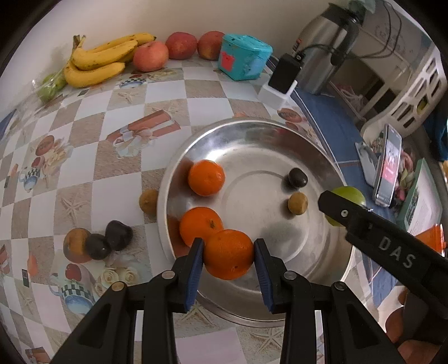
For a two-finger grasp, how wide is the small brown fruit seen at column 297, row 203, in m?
0.027
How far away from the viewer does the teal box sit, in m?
0.228
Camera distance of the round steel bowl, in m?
0.207
